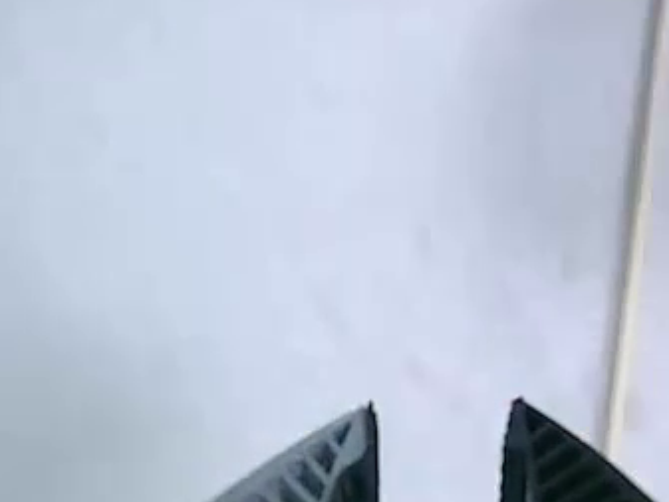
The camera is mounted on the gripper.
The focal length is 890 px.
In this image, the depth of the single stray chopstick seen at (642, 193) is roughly 12 in.
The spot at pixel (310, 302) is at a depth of 13 in.
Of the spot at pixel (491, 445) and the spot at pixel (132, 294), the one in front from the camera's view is the spot at pixel (491, 445).
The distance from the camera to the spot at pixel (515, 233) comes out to 12 in.
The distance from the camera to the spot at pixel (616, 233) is 12 in.
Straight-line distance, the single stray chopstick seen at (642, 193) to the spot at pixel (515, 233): 2 in.
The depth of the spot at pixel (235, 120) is 14 in.
